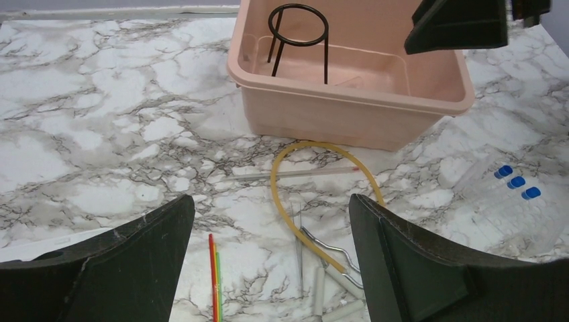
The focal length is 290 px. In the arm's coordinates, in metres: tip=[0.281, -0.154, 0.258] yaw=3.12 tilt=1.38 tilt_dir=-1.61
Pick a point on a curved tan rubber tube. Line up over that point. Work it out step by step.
Curved tan rubber tube: at (319, 144)
Spot straight below the gripper: (256, 274)
Offset right in the image ~ 0.088 m
Offset up in the image ~ 0.192 m
Image right, in the arm's axes = (cos(yaw), sin(yaw)) = (cos(3.12), sin(3.12)) = (-1.000, 0.022)
Image up, in the arm's axes = (-sin(yaw), cos(yaw)) = (-0.022, -1.000)
Move = offset right * image right + offset up * image up = 0.088 * (-1.000, 0.022) + 0.192 * (-0.022, -1.000) = (-0.092, -0.190) m
Target = tip + move = (0.281, -0.154) + (-0.092, -0.190) = (0.189, -0.344) m
Length of the move = sqrt((-0.092)**2 + (-0.190)**2) = 0.211 m
Lined up before the move (within 0.02 m)? 0.211 >= 0.02, so no
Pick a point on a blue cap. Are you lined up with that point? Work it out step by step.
Blue cap: at (516, 182)
Spot straight below the gripper: (256, 274)
Offset right in the image ~ 0.320 m
Offset up in the image ~ 0.100 m
Image right, in the arm's axes = (cos(yaw), sin(yaw)) = (cos(3.12), sin(3.12)) = (-1.000, 0.022)
Image up, in the arm's axes = (-sin(yaw), cos(yaw)) = (-0.022, -1.000)
Move = offset right * image right + offset up * image up = 0.320 * (-1.000, 0.022) + 0.100 * (-0.022, -1.000) = (-0.322, -0.093) m
Target = tip + move = (0.281, -0.154) + (-0.322, -0.093) = (-0.041, -0.247) m
Length of the move = sqrt((-0.322)**2 + (-0.093)**2) = 0.335 m
Lined up (within 0.02 m)? 0.335 >= 0.02, so no
